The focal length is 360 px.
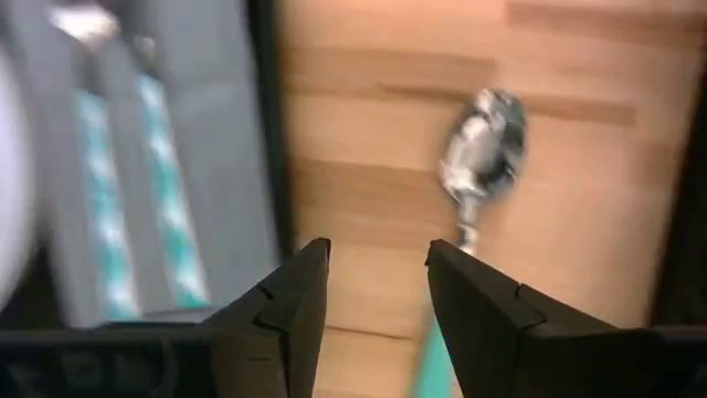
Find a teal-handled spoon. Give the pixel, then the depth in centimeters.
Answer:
(486, 145), 17.4 centimeters

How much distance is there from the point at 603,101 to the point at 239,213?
0.625 feet

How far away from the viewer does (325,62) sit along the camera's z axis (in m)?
0.18

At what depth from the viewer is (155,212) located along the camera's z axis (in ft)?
0.62

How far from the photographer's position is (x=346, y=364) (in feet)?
0.68

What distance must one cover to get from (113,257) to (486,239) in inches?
7.90

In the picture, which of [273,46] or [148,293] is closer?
[273,46]

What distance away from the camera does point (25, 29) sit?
179mm

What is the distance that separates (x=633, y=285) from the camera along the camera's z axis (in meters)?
0.19

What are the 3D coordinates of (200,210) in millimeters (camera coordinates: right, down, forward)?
(-78, 7, 186)

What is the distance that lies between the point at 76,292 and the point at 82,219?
0.139 ft

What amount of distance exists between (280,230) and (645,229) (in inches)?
7.38

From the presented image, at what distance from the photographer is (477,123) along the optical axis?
17.4 cm

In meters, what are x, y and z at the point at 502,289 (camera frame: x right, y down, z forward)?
(0.031, 0.019, 0.074)

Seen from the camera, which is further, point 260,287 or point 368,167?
point 368,167

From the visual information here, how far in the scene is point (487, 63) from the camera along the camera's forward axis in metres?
0.18

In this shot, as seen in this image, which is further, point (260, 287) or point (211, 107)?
point (211, 107)

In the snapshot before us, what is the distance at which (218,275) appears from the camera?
0.621ft
